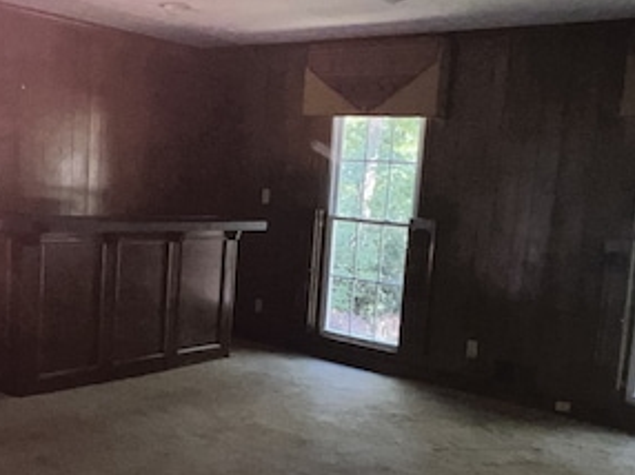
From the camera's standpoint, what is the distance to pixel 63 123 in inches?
224

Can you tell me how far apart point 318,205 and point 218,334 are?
4.26 ft

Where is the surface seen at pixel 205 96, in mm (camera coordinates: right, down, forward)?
(-960, -1181, 6805)

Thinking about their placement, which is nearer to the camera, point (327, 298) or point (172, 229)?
point (172, 229)

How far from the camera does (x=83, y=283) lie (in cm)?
483

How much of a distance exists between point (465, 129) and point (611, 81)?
1.00 metres

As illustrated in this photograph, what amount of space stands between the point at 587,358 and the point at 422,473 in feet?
5.58

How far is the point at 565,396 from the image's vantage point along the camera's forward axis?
5.07 metres

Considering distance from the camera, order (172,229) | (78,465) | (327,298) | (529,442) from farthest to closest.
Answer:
(327,298) → (172,229) → (529,442) → (78,465)

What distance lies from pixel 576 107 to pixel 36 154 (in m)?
3.60

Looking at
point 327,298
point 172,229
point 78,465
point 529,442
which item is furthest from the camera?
point 327,298

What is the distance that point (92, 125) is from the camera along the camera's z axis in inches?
234

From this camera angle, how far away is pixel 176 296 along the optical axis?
5.44m

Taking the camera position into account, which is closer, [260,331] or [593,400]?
[593,400]

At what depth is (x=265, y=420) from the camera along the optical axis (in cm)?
446

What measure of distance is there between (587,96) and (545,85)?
0.95 ft

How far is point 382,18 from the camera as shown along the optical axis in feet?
17.3

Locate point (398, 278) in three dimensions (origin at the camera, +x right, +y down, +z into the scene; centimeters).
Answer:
(60, 32, 589)

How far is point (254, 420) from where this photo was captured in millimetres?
4445

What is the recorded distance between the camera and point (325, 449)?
4.05 m

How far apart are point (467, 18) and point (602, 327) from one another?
2.11 metres

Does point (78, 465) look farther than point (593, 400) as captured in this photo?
No

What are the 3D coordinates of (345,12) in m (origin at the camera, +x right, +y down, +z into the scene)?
(0.17, -1.41, 5.15)
